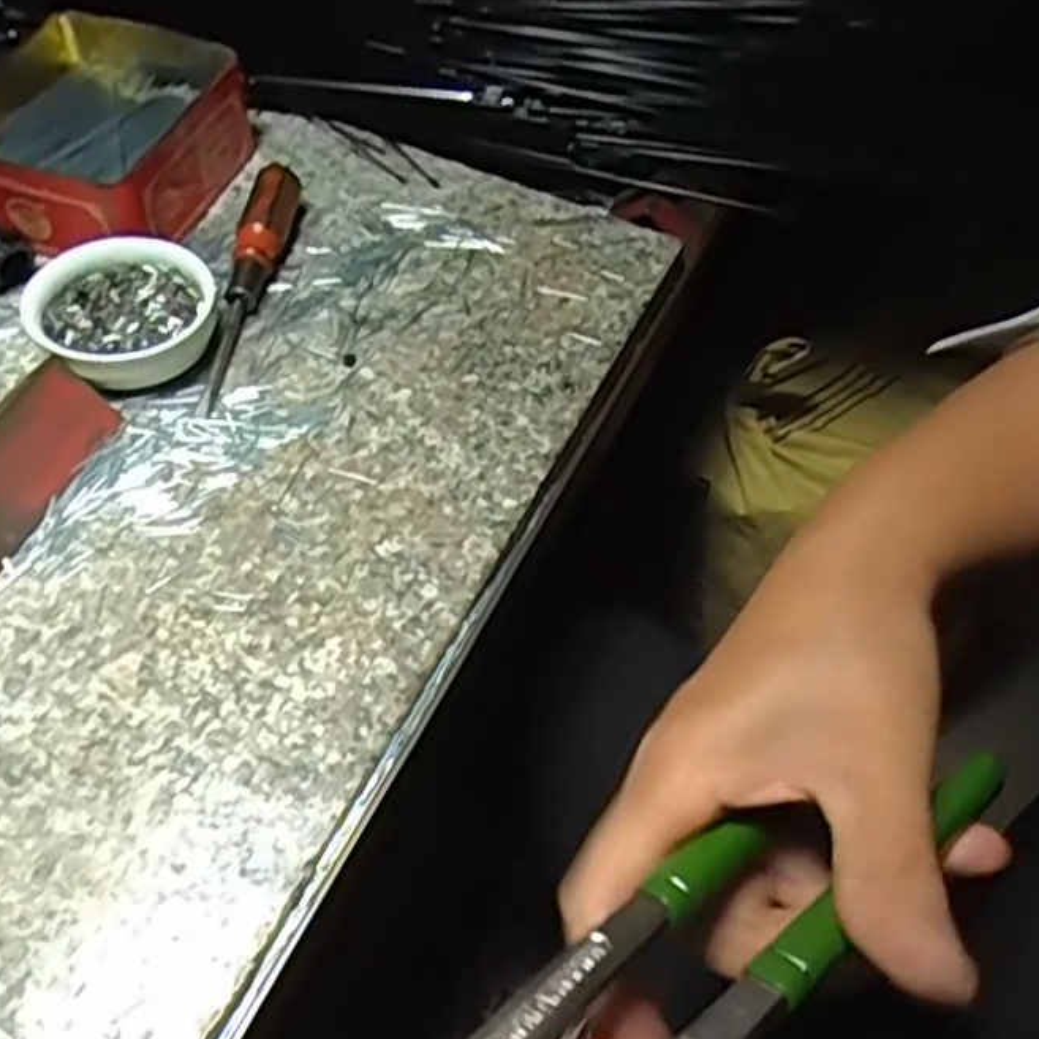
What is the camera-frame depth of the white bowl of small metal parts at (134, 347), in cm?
40.4
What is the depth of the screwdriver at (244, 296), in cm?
42.5
